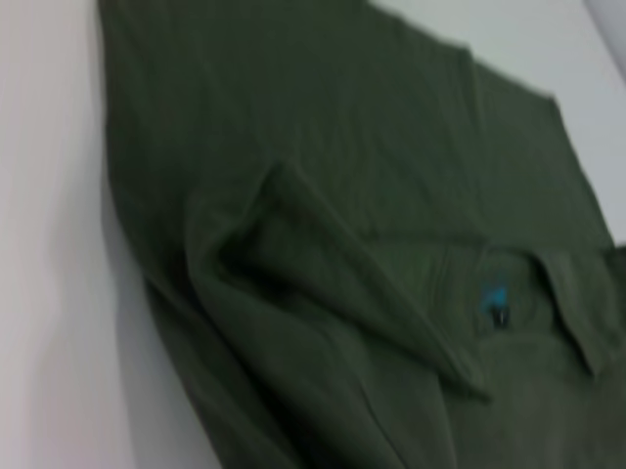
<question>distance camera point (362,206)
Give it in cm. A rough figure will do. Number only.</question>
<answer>38</answer>
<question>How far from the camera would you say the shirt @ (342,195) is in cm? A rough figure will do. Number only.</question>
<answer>37</answer>
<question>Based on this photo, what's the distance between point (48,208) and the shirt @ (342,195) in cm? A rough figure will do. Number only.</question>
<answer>18</answer>
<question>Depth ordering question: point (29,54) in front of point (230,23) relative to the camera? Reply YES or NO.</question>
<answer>YES.</answer>
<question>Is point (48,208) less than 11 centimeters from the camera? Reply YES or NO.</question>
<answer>NO.</answer>
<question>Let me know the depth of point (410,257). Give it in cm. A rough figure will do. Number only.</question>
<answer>39</answer>
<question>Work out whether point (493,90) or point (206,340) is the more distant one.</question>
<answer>point (493,90)</answer>
